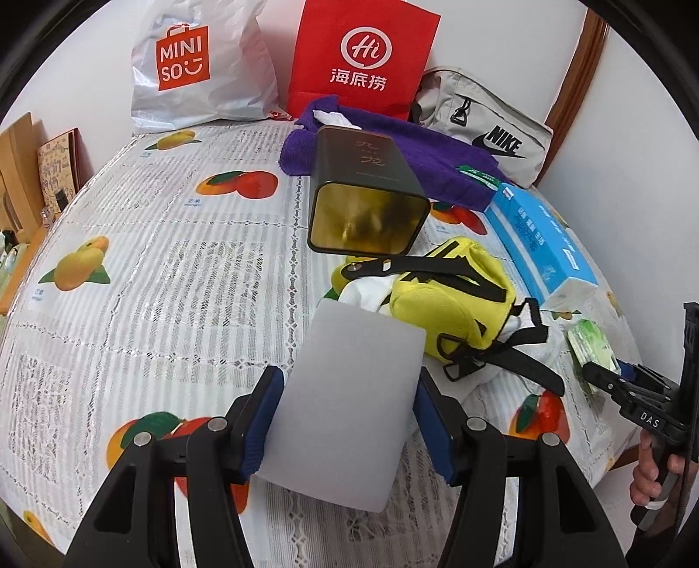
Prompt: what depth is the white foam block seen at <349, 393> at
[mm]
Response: That's 99 millimeters.

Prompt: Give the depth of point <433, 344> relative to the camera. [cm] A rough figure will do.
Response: 15 centimeters, roughly.

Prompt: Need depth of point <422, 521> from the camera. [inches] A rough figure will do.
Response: 4 inches.

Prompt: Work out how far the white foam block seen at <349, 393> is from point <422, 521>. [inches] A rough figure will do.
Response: Estimated: 4 inches.

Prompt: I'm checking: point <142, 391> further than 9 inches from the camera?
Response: no

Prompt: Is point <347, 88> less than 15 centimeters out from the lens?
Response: no

